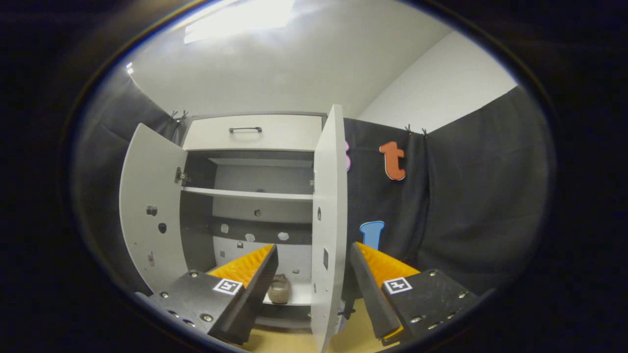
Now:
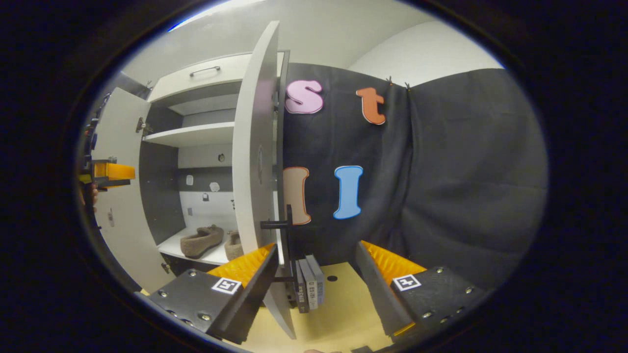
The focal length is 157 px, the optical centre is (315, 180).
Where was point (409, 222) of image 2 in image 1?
[425, 264]
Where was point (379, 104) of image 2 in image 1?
[399, 158]
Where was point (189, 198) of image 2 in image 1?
[223, 243]
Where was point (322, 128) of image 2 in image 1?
[350, 187]
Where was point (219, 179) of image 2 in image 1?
[254, 231]
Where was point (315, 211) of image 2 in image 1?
hidden
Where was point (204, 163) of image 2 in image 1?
[240, 216]
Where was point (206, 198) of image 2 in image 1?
[240, 245]
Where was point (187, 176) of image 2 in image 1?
[222, 225]
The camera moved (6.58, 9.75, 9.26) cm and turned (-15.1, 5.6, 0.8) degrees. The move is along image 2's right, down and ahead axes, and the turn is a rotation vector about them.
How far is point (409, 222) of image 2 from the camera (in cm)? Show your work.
In image 1: (425, 264)
Lens distortion: too large to triangulate
Depth ≈ 71.3 cm
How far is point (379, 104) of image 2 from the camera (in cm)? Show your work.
In image 1: (399, 158)
Lens distortion: too large to triangulate
Depth ≈ 71.3 cm
